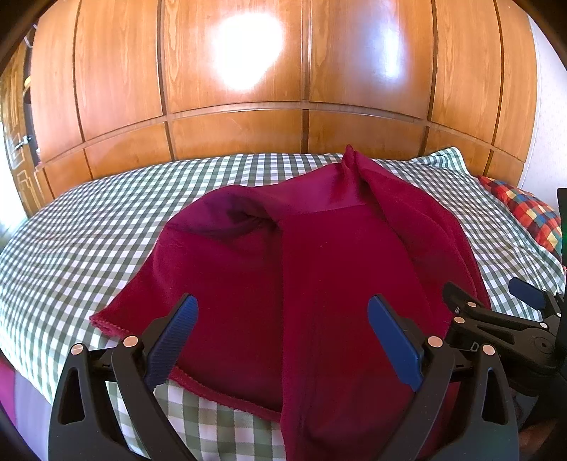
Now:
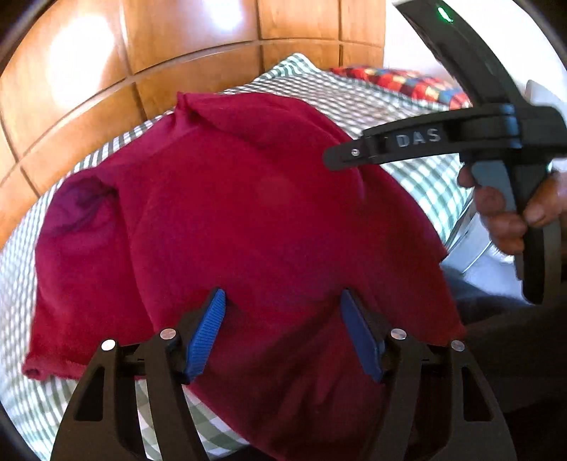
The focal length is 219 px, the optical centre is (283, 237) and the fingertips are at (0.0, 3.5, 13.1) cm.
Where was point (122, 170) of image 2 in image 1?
[288, 212]
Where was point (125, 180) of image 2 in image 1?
[290, 225]
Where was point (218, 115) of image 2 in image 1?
[390, 205]
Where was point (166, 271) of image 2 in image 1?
[313, 343]
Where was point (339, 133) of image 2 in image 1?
[475, 270]
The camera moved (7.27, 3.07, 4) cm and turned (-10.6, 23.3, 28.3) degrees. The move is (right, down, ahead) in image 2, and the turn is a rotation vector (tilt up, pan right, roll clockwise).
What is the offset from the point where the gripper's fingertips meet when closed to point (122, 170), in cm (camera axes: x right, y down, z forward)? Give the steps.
In image 1: (288, 212)
Lens distortion: too large to triangulate
Depth by eye ~ 19.8 cm
Right of the camera ~ -19.1 cm
Down from the camera ~ -7.9 cm
From the fingertips = (right, down, depth) - fingertips = (-19.1, -7.9, 19.8) - (0.0, 3.5, 13.1) = (-19.1, -11.4, 6.7) cm
Between the fingers? no
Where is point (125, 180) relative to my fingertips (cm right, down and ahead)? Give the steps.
In image 1: (290, 225)
Lens distortion: too large to triangulate
Depth by eye ~ 19.3 cm
Right of the camera ~ -17.7 cm
Down from the camera ~ -6.4 cm
From the fingertips = (right, down, depth) - fingertips = (-17.7, -6.4, 19.3) - (0.0, 3.5, 13.1) = (-17.7, -9.9, 6.2) cm
Between the fingers? no
